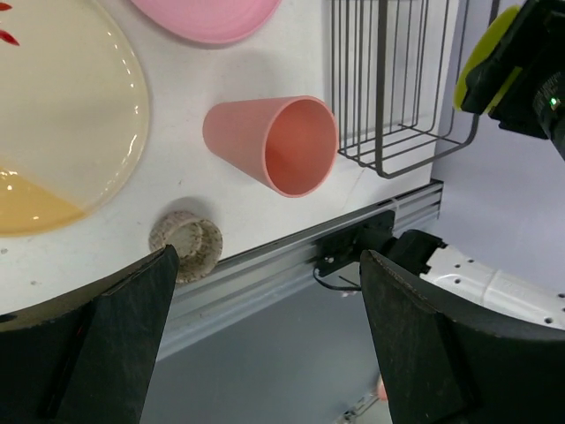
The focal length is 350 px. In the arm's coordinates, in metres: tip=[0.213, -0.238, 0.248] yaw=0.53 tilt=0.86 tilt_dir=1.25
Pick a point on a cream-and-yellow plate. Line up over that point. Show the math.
Cream-and-yellow plate: at (75, 99)
Spot straight below the gripper: (109, 164)
Error right in the picture ≈ -0.018 m
Error up in the picture ≈ 0.058 m
Picture right, in the arm's axes = (cos(yaw), sin(yaw)) = (cos(0.53), sin(0.53)) = (0.863, 0.506)
Picture up, in the arm's axes = (-sin(yaw), cos(yaw)) = (-0.506, 0.863)
Move = error right × picture right + error up × picture up = -0.018 × (0.863, 0.506) + 0.058 × (-0.506, 0.863) = (-0.045, 0.041) m
New position = tip + move = (0.213, -0.238) + (-0.045, 0.041) = (0.168, -0.197) m
Distance to move = √((-0.045)² + 0.041²) = 0.061 m
Lined up before the move (within 0.02 m)? 0.061 ≥ 0.02, so no
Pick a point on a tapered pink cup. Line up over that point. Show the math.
Tapered pink cup: at (281, 140)
Spot straight below the gripper: (109, 164)
Error right in the picture ≈ 0.158 m
Error up in the picture ≈ 0.014 m
Picture right, in the arm's axes = (cos(yaw), sin(yaw)) = (cos(0.53), sin(0.53)) = (0.863, 0.506)
Picture up, in the arm's axes = (-sin(yaw), cos(yaw)) = (-0.506, 0.863)
Move = error right × picture right + error up × picture up = 0.158 × (0.863, 0.506) + 0.014 × (-0.506, 0.863) = (0.129, 0.092) m
New position = tip + move = (0.213, -0.238) + (0.129, 0.092) = (0.342, -0.146) m
Distance to move = √(0.129² + 0.092²) = 0.158 m
Lined up before the move (within 0.02 m)? 0.158 ≥ 0.02, so no
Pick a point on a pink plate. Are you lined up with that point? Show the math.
Pink plate: at (203, 21)
Spot straight below the gripper: (109, 164)
Error right in the picture ≈ 0.103 m
Error up in the picture ≈ 0.126 m
Picture right, in the arm's axes = (cos(yaw), sin(yaw)) = (cos(0.53), sin(0.53)) = (0.863, 0.506)
Picture up, in the arm's axes = (-sin(yaw), cos(yaw)) = (-0.506, 0.863)
Move = error right × picture right + error up × picture up = 0.103 × (0.863, 0.506) + 0.126 × (-0.506, 0.863) = (0.025, 0.161) m
New position = tip + move = (0.213, -0.238) + (0.025, 0.161) = (0.238, -0.077) m
Distance to move = √(0.025² + 0.161²) = 0.163 m
Lined up (within 0.02 m)? 0.163 ≥ 0.02, so no
